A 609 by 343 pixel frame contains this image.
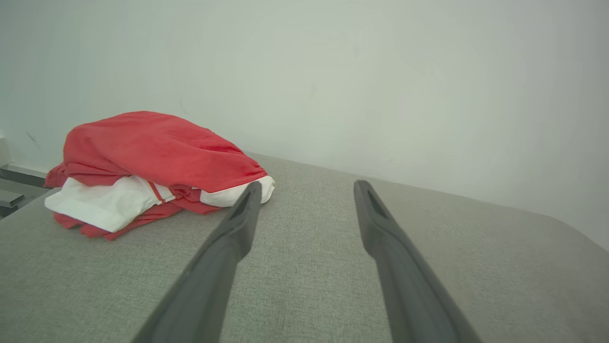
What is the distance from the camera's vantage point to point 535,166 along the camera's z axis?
0.677 meters

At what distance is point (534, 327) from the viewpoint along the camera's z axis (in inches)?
9.73

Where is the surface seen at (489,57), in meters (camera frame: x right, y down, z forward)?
(0.457, -0.307, 0.552)

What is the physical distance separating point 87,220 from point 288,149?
19.11 inches

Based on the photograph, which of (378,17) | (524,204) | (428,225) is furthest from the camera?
(524,204)

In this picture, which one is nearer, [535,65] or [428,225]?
[428,225]

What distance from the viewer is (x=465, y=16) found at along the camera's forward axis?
0.515 m

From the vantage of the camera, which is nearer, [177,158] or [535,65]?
[177,158]

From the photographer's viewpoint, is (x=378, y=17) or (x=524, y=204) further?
(x=524, y=204)

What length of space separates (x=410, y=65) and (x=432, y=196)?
328 mm

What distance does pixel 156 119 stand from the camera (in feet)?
1.006

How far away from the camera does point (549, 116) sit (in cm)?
61.2

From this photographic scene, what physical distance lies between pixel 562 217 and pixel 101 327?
3.971 feet

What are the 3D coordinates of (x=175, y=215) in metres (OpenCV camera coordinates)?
(-0.157, 0.040, 0.274)

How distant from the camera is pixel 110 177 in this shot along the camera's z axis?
236mm

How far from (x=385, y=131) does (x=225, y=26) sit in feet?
1.555

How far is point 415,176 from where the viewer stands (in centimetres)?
69.2

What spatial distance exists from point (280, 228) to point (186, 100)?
49.0 cm

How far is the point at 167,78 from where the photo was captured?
56.6cm

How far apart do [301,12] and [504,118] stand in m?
0.604

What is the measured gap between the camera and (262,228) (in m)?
0.285

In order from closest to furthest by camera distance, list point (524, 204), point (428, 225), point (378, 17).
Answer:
point (428, 225), point (378, 17), point (524, 204)

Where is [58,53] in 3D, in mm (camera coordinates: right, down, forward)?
(-623, -323, 536)
